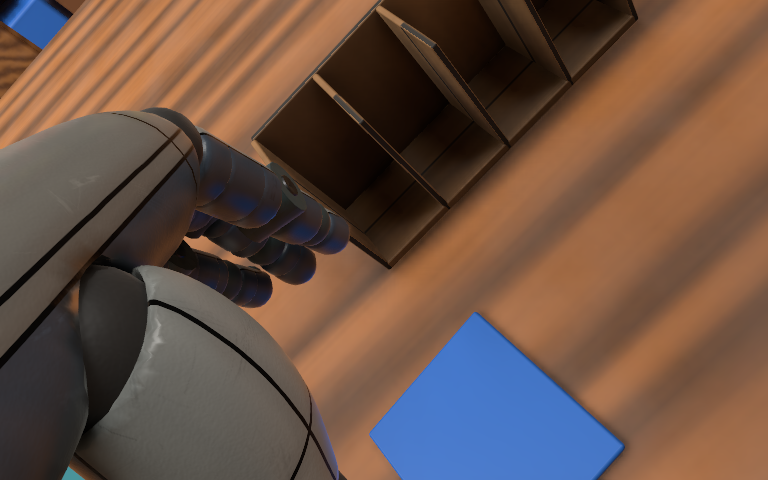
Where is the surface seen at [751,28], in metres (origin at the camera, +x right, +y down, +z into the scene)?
(0.148, -0.085, 0.256)

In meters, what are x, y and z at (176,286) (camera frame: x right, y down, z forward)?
(-0.027, 0.006, 0.084)

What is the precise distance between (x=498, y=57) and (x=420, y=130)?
0.053 metres

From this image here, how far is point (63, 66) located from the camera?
0.676 m

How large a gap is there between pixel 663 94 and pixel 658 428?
13.7 cm

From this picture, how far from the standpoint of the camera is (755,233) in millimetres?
222

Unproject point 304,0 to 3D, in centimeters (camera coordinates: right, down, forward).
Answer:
(-5.8, -17.3, 46.0)

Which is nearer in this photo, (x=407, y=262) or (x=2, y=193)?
(x=2, y=193)

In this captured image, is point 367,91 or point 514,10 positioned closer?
point 514,10

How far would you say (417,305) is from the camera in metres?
0.288

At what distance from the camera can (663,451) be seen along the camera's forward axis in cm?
20.8

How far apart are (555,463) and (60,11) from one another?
231.1 centimetres

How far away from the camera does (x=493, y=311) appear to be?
10.45 inches

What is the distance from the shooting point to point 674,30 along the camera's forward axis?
0.905 ft

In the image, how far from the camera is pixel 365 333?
298mm

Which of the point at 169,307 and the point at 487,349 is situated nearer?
the point at 169,307

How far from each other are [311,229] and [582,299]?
0.121 metres

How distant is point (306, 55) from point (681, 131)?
0.257 m

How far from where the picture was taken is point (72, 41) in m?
0.695

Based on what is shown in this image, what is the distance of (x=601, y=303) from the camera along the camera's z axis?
24.1 centimetres

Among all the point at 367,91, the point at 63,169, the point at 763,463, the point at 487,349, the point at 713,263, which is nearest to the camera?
the point at 63,169

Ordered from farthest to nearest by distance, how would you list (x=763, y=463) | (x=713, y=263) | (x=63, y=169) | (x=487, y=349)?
(x=487, y=349), (x=713, y=263), (x=763, y=463), (x=63, y=169)

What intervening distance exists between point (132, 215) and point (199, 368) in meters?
0.026
